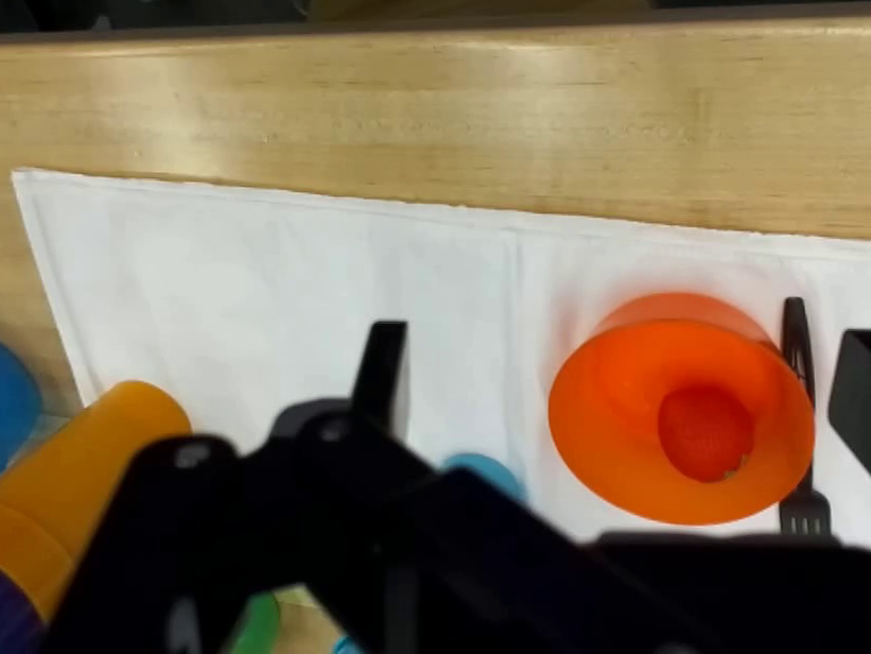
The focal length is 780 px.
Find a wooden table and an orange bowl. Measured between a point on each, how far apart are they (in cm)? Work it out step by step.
Wooden table: at (334, 123), depth ~ 39.3 cm
Orange bowl: at (594, 419), depth ~ 40.2 cm
Offset across the image ~ 20.2 cm
Depth offset = 40.2 - 39.3 = 0.9 cm
Total distance = sqrt(offset across the image**2 + depth offset**2) = sqrt(20.2**2 + 0.9**2) = 20.2 cm
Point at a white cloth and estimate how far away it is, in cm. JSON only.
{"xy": [282, 282], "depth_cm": 44.8}
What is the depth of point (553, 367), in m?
0.425
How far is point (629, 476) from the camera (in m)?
0.403
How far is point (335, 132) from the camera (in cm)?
39.6
